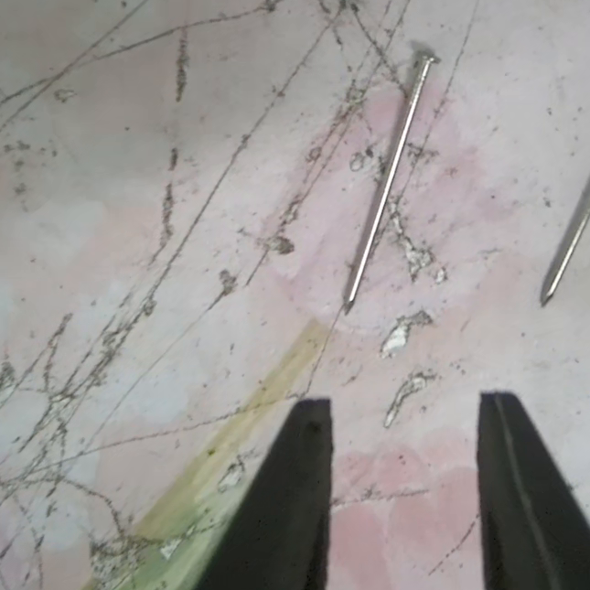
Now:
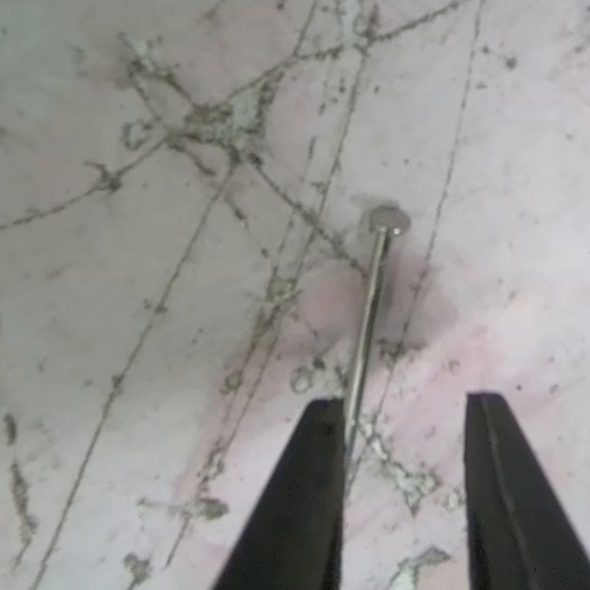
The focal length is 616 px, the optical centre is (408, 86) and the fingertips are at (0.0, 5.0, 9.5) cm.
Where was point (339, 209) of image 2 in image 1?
[398, 48]
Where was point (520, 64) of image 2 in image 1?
out of view
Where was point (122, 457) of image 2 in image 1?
[235, 194]
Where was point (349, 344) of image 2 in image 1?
[390, 142]
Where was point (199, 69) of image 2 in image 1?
out of view
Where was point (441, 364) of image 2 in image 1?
[445, 169]
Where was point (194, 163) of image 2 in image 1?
[319, 3]
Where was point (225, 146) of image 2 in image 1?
out of view
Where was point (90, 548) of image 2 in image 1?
[200, 259]
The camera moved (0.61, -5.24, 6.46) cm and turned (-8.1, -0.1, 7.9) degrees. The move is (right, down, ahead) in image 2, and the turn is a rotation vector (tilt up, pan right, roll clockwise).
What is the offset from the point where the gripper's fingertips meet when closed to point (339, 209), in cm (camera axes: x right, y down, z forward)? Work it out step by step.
In image 1: (398, 48)
Lens distortion: small
With the camera's turn undone = (398, 48) rotated by (8.1, 0.1, -7.9) degrees = (388, -39)
Parallax in y = -39 - 209 = -248 px
Pixels from centre = -39 - 86 = -125 px
Depth = (focal length * move down - pixels from centre * move ahead) / parallax = (616 * (-5.24) - (-125) * 6.46) / (-248) = (-3227.84 - (-807.5)) / (-248) = -2420.34 / (-248) = 9.8 cm
Right of the camera = (x - centre x) * depth / focal length = (339 - 408) * 9.8 / 616 = -1.1 cm
Down from the camera = (y - centre y) * depth / focal length = (209 - 86) * 9.8 / 616 = 2.0 cm
From the fingertips = (right, down, depth) - fingertips = (-1.1, 2.0, 9.8) - (0.0, 5.0, 9.5) = (-1.1, -3.0, 0.3) cm
Between the fingers? no
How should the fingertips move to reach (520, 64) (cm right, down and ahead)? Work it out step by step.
In image 1: out of view, so can't triangulate
Depth by eye ≈ 10.1 cm
Right of the camera = (x - centre x) * depth / focal length = (520 - 408) * 10.1 / 616 = 1.8 cm
Down from the camera = (y - centre y) * depth / focal length = (64 - 86) * 10.1 / 616 = -0.4 cm
From the fingertips = (right, down, depth) - fingertips = (1.8, -0.4, 10.1) - (0.0, 5.0, 9.5) = (1.8, -5.4, 0.6) cm
Between the fingers? no
